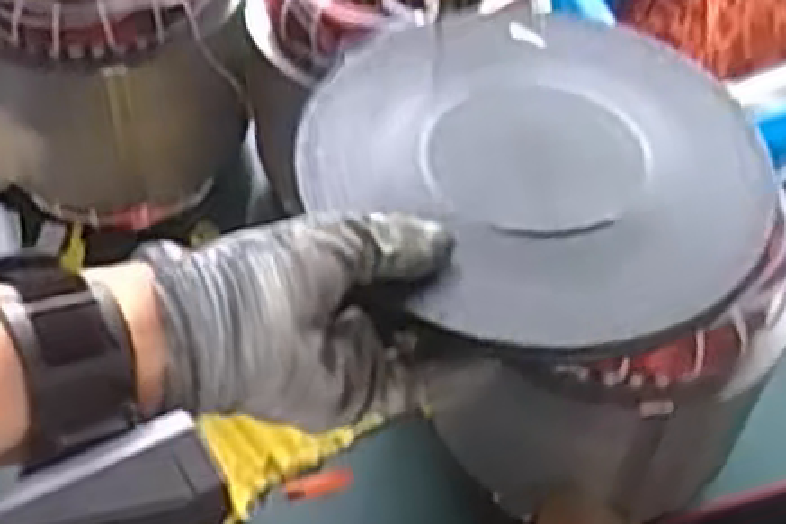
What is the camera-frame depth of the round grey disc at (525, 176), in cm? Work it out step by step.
Edge pixels: (297, 192), (782, 192)
Actual size across the view: about 20.4 cm
Apparent size = 782 - 297 = 485 px
Focal length: about 1290 px
Distance = focal length * actual size / apparent size = 1290 * 20.4 / 485 = 54.3 cm
